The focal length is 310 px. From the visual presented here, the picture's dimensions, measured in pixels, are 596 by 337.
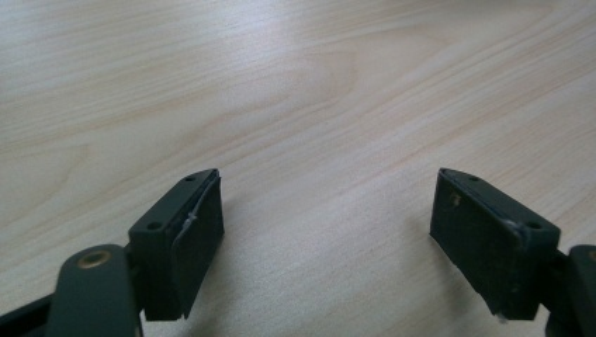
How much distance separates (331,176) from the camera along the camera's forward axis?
12.0 centimetres

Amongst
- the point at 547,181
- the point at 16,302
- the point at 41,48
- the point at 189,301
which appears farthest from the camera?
the point at 41,48

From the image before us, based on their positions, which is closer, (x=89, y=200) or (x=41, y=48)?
(x=89, y=200)

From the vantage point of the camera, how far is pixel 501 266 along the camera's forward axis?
0.219ft

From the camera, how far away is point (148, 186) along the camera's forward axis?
0.114 meters

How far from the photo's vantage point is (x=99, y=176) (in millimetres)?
115

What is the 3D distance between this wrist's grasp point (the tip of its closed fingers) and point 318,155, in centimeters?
1.7

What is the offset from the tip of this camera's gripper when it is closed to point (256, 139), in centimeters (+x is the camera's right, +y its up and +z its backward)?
(-2.7, 1.9, -1.3)

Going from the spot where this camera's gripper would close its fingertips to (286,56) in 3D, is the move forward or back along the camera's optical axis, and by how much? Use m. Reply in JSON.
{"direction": "forward", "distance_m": 0.038}

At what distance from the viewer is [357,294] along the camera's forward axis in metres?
0.099

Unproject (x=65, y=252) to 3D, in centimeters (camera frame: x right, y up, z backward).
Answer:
(-7.8, -2.8, -10.1)

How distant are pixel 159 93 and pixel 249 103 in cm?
4.1

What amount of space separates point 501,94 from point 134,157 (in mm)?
167

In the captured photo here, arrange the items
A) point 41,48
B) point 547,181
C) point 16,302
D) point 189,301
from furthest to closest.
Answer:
point 41,48
point 547,181
point 16,302
point 189,301

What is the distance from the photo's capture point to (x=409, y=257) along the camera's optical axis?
105 mm

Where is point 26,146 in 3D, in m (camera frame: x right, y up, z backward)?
(-0.107, 0.009, -0.119)

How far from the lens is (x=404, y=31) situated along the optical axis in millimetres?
166

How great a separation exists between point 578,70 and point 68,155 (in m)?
0.242

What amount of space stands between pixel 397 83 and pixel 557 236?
0.333 ft

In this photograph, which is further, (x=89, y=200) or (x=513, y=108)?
(x=513, y=108)

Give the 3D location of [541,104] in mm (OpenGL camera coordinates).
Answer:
(116, 31, -144)

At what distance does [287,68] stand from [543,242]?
0.121 meters

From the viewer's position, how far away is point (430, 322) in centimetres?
9.5

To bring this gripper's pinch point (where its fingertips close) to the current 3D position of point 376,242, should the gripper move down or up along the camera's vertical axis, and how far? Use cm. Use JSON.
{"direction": "down", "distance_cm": 1.8}

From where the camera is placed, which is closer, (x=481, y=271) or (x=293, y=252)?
(x=481, y=271)

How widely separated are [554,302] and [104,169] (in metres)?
0.140

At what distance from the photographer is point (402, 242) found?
10.8cm
